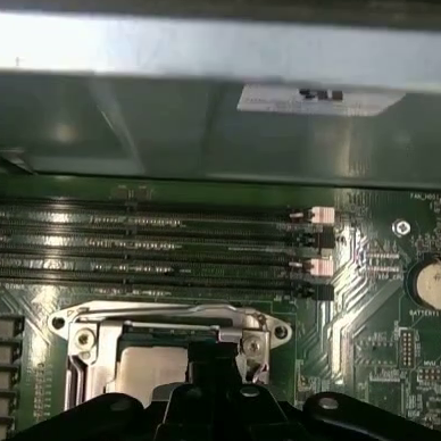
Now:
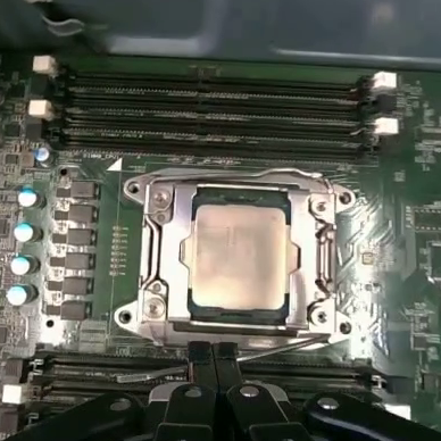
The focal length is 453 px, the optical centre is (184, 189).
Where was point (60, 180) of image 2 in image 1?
out of view
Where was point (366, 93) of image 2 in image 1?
[304, 223]
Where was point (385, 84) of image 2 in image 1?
[324, 221]
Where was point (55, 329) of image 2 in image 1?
out of view
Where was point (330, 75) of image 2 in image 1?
[269, 197]
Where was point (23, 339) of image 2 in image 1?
out of view
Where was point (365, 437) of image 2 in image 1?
on the gripper
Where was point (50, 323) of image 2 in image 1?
out of view
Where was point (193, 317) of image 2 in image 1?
out of view
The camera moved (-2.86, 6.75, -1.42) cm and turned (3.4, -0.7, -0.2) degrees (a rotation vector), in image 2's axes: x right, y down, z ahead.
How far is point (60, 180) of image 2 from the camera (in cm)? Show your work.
In image 1: out of view, so can't triangulate
Depth ≈ 20.2 cm
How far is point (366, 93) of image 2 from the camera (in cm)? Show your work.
In image 1: (304, 223)
Lens distortion: small
Corrected for the turn = (304, 223) rotated by (-3.4, 0.7, 0.2) degrees = (311, 251)
Parallax in y = 251 − 93 = 158 px
Pixels from centre = 251 − 189 = 62 px
Depth = (focal length × move down − pixels from centre × move ahead) / parallax = (453 × 6.75 − 62 × (-1.42)) / 158 = (3057.75 − (-88.04)) / 158 = 3145.79 / 158 = 19.9 cm
